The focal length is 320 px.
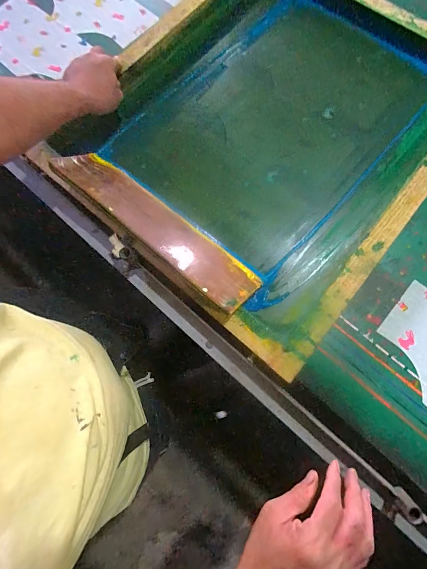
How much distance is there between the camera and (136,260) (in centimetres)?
55.5

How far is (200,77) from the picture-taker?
0.657 m

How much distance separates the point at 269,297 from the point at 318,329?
0.099m

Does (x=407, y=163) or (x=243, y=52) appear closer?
(x=407, y=163)

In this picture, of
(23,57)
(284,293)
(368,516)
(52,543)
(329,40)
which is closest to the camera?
(52,543)

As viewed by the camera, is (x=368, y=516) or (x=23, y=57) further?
(x=23, y=57)

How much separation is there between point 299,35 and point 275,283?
547 millimetres

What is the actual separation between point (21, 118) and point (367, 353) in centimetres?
58.3

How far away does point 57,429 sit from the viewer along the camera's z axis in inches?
12.92

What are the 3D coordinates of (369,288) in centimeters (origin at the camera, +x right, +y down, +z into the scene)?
(26.4, 0.5, 51.0)

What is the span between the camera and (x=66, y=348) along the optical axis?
15.36 inches

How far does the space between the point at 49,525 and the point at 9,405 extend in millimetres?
101

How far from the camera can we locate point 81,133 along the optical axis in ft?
2.195

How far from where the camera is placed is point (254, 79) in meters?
0.642

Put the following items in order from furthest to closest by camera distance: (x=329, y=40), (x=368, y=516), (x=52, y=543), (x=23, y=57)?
1. (x=23, y=57)
2. (x=329, y=40)
3. (x=368, y=516)
4. (x=52, y=543)

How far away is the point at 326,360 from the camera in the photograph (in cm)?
50.3

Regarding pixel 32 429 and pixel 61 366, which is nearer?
pixel 32 429

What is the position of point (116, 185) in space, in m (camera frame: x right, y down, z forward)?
(-0.160, -0.171, 0.550)

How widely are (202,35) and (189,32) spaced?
3.0 centimetres

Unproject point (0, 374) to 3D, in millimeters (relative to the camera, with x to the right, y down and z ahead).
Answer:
(-184, 76, 311)

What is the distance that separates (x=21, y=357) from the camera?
1.107 ft

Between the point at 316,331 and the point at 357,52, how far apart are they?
58.3 cm

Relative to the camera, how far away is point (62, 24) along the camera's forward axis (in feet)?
2.422
